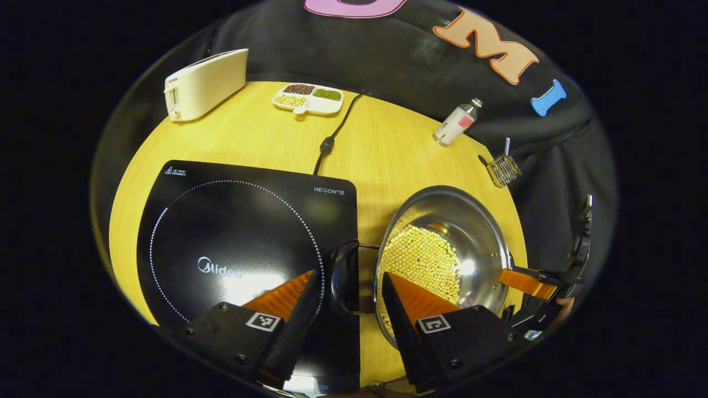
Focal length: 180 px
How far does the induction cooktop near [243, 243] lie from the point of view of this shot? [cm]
13.7
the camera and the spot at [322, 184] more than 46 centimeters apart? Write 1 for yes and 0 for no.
0
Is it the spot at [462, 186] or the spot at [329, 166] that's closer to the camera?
spot at [329, 166]
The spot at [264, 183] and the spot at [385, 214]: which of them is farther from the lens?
spot at [385, 214]
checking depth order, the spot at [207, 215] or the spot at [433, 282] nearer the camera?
spot at [207, 215]
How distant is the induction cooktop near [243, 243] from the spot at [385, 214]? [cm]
20.0
